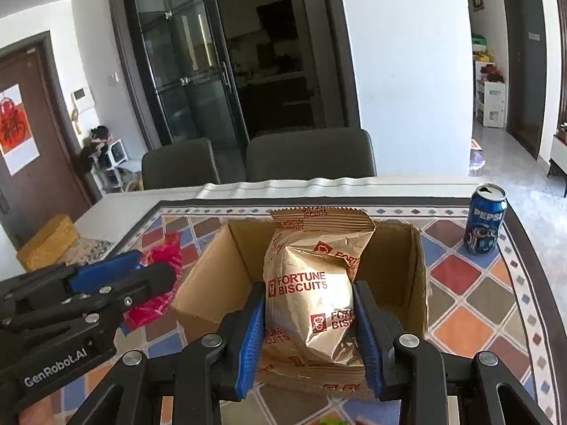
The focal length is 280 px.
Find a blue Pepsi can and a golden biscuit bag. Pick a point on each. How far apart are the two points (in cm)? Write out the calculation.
Blue Pepsi can: at (487, 210), depth ~ 35.6 cm
Golden biscuit bag: at (316, 246), depth ~ 10.5 cm
Offset in the image plane ~ 26.9 cm
Depth offset = 35.6 - 10.5 = 25.1 cm
Straight-line distance = sqrt(offset in the image plane**2 + depth offset**2) = sqrt(26.9**2 + 25.1**2) = 36.8 cm
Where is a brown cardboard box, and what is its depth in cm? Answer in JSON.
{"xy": [217, 286], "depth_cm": 31.6}
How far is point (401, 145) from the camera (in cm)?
136.4
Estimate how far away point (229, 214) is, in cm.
65.6
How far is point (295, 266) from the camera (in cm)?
9.7
